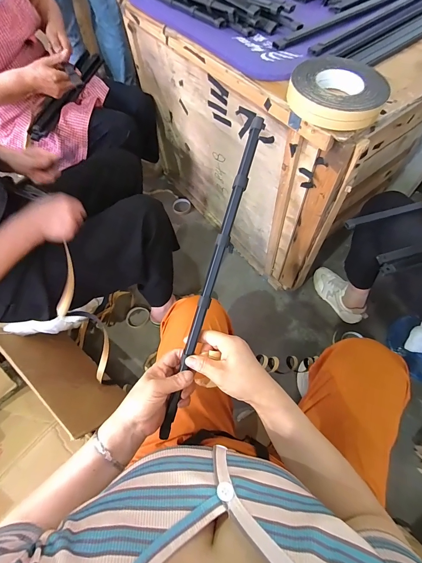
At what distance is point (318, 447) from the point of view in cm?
33.0

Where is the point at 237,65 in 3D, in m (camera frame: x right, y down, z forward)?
(0.053, -0.434, 0.557)

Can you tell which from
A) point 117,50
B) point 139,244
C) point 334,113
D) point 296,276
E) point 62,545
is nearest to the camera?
point 62,545

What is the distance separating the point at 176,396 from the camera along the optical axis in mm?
385

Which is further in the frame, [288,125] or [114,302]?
[114,302]

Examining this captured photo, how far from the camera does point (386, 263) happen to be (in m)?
0.599

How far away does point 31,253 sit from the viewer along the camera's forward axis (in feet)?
1.909

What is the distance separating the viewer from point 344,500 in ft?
0.983

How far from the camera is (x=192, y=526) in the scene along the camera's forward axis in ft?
0.751

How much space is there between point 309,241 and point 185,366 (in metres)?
0.520

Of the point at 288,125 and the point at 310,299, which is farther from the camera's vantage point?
the point at 310,299

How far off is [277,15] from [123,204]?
53.1cm

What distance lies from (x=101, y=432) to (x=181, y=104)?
889mm

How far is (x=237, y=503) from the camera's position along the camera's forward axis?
0.238 meters

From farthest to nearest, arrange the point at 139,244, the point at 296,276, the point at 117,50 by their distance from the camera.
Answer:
1. the point at 117,50
2. the point at 296,276
3. the point at 139,244

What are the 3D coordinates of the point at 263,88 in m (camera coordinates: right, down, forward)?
(0.101, -0.369, 0.531)

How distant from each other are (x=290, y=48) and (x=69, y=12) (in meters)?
1.275

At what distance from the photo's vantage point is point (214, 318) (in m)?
0.553

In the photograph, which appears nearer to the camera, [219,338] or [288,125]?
[219,338]

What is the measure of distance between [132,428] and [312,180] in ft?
1.869

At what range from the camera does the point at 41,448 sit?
25.32 inches

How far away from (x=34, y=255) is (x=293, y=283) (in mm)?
761

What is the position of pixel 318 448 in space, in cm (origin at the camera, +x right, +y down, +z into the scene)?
(12.8, 19.9, 32.9)
